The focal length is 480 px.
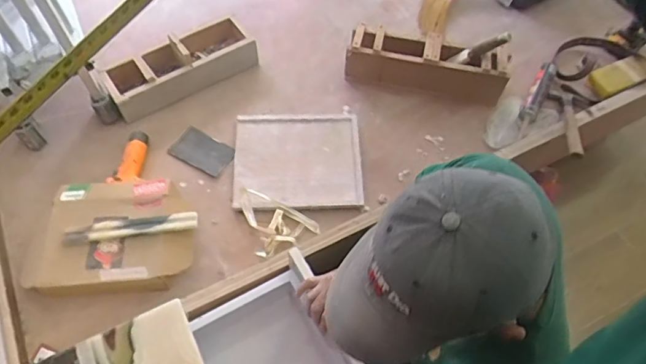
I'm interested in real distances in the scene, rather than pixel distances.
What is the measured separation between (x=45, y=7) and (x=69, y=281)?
60.3cm

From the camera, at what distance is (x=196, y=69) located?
128.4 centimetres

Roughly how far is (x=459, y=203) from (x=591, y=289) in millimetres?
1200

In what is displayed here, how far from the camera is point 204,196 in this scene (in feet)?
3.997

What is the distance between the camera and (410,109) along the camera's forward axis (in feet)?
4.440

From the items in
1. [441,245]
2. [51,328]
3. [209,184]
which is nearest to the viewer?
[441,245]

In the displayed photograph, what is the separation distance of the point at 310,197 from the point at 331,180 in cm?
7.1

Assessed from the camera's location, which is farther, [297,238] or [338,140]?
[338,140]

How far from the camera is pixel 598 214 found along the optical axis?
1.566m

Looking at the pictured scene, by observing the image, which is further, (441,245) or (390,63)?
(390,63)

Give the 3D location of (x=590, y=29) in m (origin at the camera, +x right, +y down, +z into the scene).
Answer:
(0.809, -0.460, 1.447)

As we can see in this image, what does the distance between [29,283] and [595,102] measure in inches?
58.33

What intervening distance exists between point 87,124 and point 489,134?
42.31 inches

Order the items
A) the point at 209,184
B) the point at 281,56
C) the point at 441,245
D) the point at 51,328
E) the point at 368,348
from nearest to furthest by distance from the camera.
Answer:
the point at 441,245 < the point at 368,348 < the point at 51,328 < the point at 209,184 < the point at 281,56

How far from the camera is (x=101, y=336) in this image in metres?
0.866

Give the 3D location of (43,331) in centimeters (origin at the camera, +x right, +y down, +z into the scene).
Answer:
(-60.5, 32.2, 103.4)

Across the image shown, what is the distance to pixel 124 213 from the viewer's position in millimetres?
1112

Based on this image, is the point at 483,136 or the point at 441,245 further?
the point at 483,136

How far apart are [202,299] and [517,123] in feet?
2.975

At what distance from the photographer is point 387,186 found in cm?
122.2

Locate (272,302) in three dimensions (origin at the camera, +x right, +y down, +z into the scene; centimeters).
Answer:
(-11.4, 27.0, 107.6)

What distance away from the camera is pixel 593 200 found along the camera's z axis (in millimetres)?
1584

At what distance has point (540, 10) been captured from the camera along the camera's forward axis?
1.479 m
